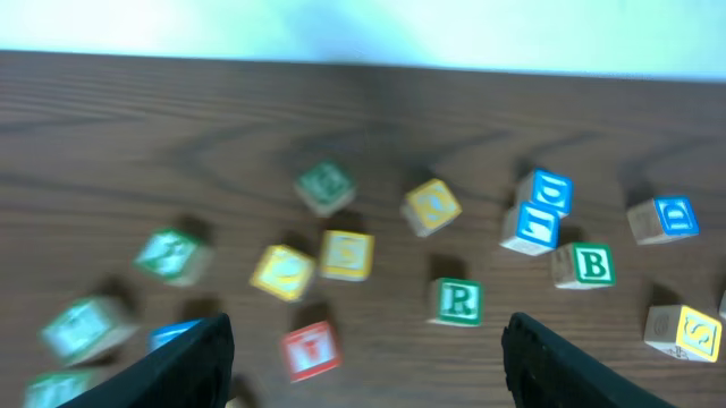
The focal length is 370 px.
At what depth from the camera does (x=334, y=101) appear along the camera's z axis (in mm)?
330

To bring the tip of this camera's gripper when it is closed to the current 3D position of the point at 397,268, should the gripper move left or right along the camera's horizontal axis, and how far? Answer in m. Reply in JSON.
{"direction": "right", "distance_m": 0.026}

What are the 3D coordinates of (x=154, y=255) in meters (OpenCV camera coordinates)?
(-0.143, 0.035, 0.248)

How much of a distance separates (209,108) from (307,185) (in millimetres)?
125

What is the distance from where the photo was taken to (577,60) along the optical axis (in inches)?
13.69

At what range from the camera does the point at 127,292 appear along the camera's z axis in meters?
0.267

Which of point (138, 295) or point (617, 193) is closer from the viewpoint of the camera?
point (138, 295)

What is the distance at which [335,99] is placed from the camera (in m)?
0.330

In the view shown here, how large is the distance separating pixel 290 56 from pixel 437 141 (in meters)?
0.155

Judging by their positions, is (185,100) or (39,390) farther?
(185,100)

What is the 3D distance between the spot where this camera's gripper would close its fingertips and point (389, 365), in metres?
0.189

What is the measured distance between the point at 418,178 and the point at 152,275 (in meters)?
0.220

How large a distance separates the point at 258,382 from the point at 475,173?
0.771 feet

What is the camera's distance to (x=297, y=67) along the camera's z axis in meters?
0.338

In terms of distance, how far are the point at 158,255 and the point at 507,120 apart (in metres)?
0.305

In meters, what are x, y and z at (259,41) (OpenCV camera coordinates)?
(-0.093, -0.143, 0.321)

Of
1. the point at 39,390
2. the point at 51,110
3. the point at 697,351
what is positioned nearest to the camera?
the point at 39,390

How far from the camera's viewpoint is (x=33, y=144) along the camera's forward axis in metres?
0.297

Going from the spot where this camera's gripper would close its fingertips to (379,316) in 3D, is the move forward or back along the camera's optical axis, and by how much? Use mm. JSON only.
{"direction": "forward", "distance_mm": 179}

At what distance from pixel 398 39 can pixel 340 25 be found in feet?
0.171

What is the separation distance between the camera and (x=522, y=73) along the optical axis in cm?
35.5

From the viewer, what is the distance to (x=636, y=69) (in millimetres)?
361

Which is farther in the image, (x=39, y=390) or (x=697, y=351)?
(x=697, y=351)

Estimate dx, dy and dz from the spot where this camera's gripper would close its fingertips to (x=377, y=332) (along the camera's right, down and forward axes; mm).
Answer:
(9, 61, 176)

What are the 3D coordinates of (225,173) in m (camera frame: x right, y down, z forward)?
(-0.115, -0.025, 0.301)

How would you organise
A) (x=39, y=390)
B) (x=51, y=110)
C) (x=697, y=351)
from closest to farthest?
(x=39, y=390) → (x=697, y=351) → (x=51, y=110)

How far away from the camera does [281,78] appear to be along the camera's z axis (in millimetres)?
333
